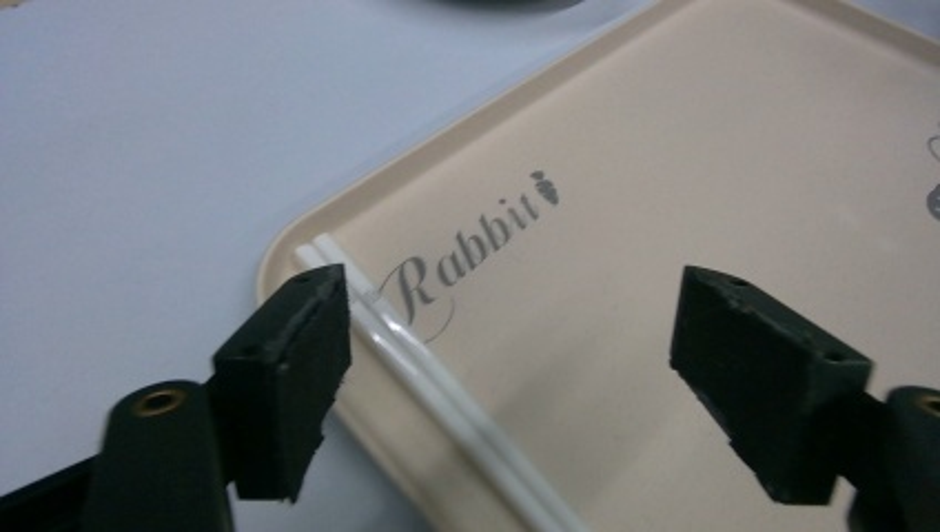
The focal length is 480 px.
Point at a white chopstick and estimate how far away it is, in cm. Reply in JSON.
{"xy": [550, 510], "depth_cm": 14.9}
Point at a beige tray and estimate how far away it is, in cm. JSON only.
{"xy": [726, 131], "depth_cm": 24.8}
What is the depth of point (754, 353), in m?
0.077
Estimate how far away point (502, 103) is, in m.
0.236
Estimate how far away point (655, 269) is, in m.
0.200
